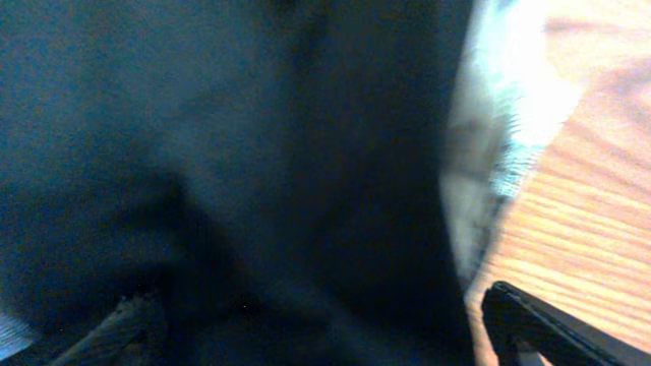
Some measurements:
Query: Depth estimate for the surface at (353, 89), please. Roughly is fine.
Result: 17 cm
Query: Taking depth into account, what's the distance between the surface at (353, 89) and the surface at (551, 283)? Roughly is fine.
Result: 15 cm
Query: what's the real distance the surface at (138, 334) to the surface at (606, 155)
Roughly is fine.
Result: 24 cm
Query: Where along the depth axis is the surface at (606, 155), counting from the camera? Roughly is fine.
Result: 19 cm
Query: What's the camera's distance to the surface at (241, 35)? Roughly is fine.
Result: 17 cm
